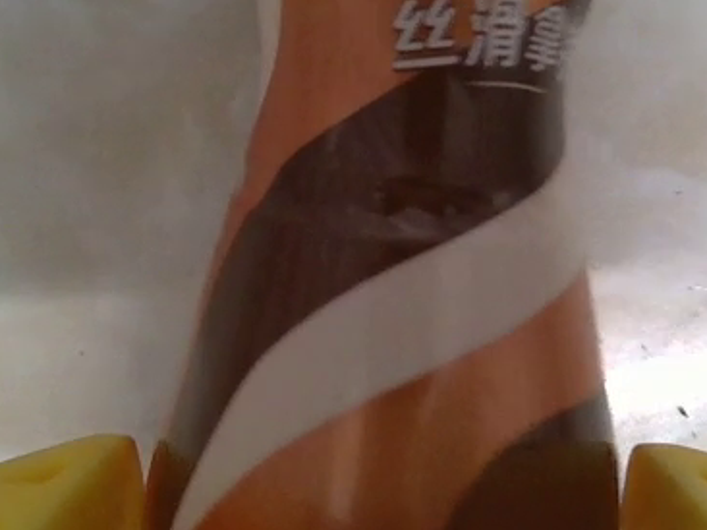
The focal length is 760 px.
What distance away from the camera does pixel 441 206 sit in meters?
0.069

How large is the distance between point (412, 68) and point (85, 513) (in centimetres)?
5.5

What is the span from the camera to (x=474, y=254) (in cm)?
7.0

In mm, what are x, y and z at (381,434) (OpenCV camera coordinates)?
(2, 14, 67)

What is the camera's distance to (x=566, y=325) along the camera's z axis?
0.246ft

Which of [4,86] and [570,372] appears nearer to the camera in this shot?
[570,372]

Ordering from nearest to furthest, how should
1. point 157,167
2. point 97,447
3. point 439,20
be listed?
point 439,20 < point 97,447 < point 157,167

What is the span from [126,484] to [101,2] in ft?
0.204

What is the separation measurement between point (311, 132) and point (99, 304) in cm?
6.1

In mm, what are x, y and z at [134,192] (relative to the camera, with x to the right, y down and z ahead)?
(-32, -11, 112)

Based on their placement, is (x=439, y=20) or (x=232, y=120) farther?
(x=232, y=120)

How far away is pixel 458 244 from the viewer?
0.070m

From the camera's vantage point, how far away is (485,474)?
68 mm

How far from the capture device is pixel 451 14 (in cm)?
6.7

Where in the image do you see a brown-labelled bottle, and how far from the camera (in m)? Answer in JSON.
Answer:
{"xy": [420, 211], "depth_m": 0.069}

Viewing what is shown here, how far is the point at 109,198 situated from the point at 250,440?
56 mm

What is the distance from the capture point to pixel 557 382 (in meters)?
0.073

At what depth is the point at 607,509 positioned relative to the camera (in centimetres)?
8.1
